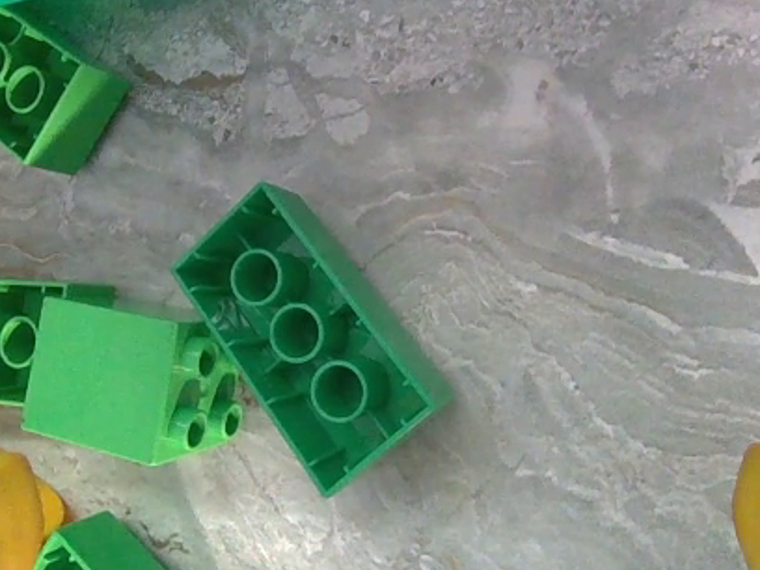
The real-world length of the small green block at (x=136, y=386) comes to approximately 0.048 m.
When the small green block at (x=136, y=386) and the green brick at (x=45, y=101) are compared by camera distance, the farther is the green brick.
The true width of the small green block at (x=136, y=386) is 0.032 m.
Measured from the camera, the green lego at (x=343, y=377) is 0.162 m away.
